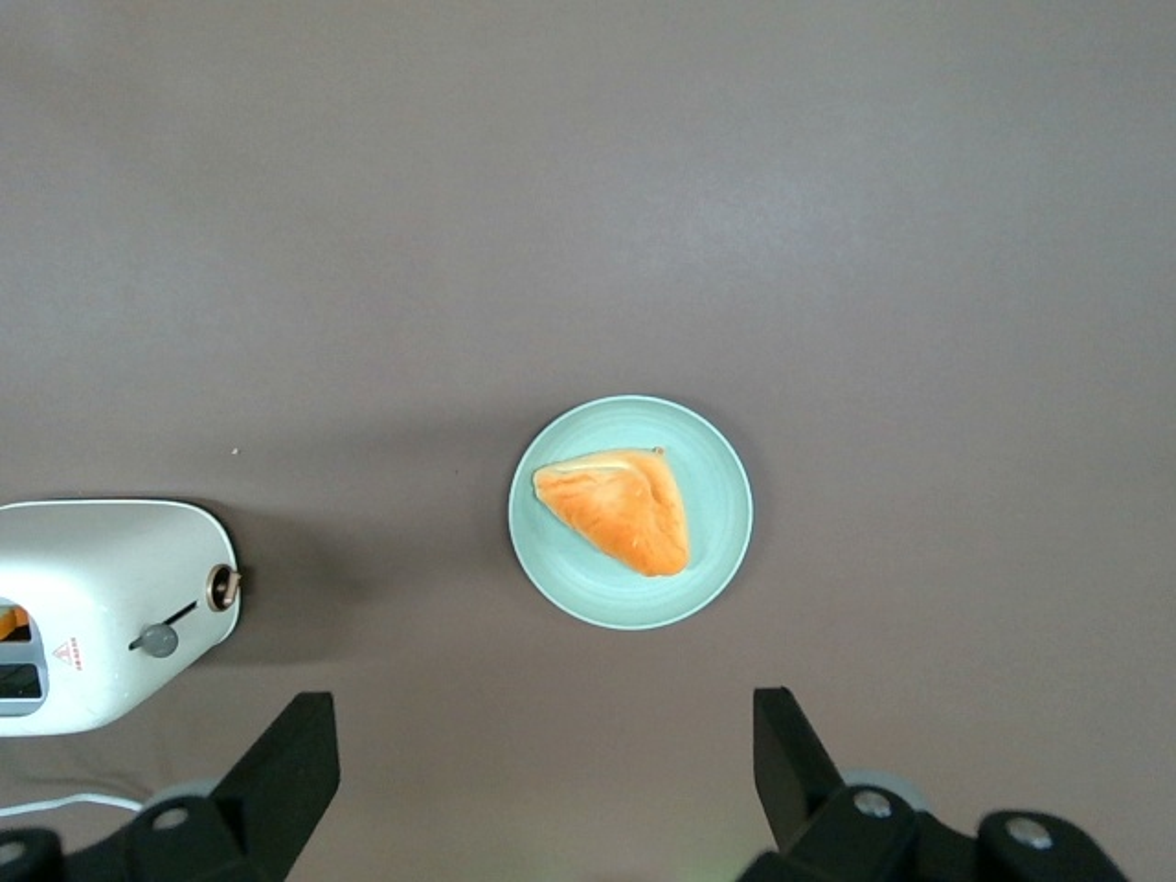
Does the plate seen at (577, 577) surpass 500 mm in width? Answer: No
